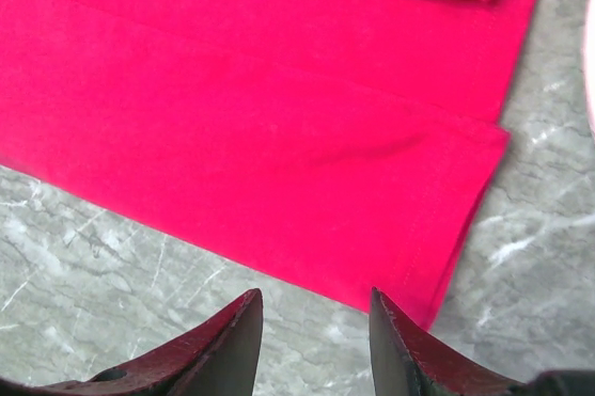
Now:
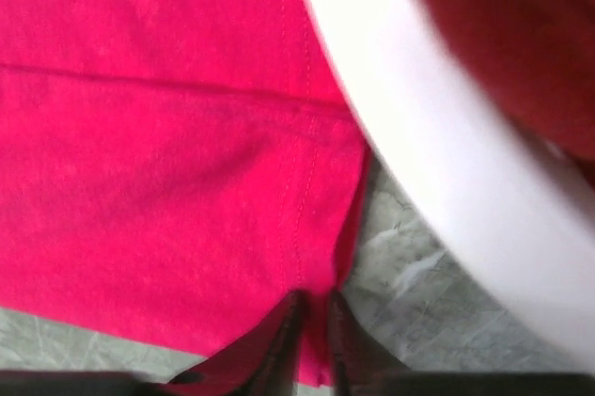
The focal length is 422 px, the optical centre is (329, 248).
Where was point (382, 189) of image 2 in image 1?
[499, 186]
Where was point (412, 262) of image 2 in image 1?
[509, 242]
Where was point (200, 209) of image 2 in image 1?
[356, 178]
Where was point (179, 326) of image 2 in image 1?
[310, 267]
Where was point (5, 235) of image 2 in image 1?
[180, 172]
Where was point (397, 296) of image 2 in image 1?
[491, 268]
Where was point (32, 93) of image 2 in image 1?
[250, 72]
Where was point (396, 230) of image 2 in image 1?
[502, 216]
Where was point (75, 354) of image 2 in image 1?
[186, 290]
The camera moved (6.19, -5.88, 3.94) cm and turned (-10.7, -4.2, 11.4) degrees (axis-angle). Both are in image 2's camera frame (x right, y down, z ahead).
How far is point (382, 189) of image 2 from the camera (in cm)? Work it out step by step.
In image 1: (499, 186)
Lens distortion: small
Corrected for the turn = (499, 186) rotated by (10.7, 4.2, -11.4) degrees = (521, 60)
Shift in x = 521 − 382 = 139 px
Pixels from centre = 521 − 329 = 192 px
Depth = (focal length × move right − pixels from centre × move ahead) ÷ shift = (422 × 6.19 − 192 × 3.94) ÷ 139 = (2612.18 − 756.48) ÷ 139 = 1855.7 ÷ 139 = 13.4 cm
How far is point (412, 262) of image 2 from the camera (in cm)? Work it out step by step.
In image 1: (509, 242)
Lens distortion: small
Corrected for the turn = (509, 242) rotated by (10.7, 4.2, -11.4) degrees = (539, 119)
Shift in y = 119 − 262 = -143 px
Pixels from centre = 119 − 248 = -129 px
Depth = (focal length × move down − pixels from centre × move ahead) ÷ shift = (422 × (-5.88) − (-129) × 3.94) ÷ (-143) = (-2481.36 − (-508.26)) ÷ (-143) = -1973.1 ÷ (-143) = 13.8 cm
